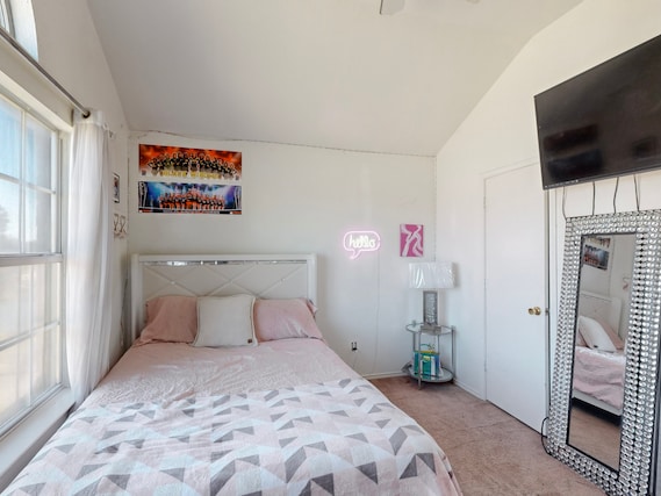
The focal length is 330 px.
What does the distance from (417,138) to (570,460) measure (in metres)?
2.82

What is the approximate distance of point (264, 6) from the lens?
2129 mm

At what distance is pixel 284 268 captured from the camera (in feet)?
10.1

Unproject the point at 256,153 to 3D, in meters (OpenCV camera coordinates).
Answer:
(-0.72, -0.90, 3.11)

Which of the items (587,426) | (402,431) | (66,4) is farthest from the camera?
(587,426)

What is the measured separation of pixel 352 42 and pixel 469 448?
2.98 m

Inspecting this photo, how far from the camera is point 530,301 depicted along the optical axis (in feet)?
8.51

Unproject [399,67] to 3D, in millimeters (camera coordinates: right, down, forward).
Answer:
(543, -1444, 2663)

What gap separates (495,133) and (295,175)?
1811 mm

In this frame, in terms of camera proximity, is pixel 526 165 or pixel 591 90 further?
pixel 526 165

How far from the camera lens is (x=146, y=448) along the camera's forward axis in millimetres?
1144

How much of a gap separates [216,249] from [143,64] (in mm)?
1526

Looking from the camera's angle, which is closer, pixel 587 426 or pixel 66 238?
pixel 66 238

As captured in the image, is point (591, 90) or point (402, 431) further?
point (591, 90)

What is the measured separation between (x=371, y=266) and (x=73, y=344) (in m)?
2.53

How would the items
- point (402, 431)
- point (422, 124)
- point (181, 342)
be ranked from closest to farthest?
point (402, 431) → point (181, 342) → point (422, 124)

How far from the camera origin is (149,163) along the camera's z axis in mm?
2820

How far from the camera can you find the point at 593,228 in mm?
2104

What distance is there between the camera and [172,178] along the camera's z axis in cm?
287

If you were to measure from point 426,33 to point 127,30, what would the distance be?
81.7 inches

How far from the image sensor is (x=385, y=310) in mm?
3487

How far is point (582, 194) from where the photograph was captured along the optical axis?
7.32ft

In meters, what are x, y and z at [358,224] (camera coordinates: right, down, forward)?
(0.28, -0.24, 3.41)
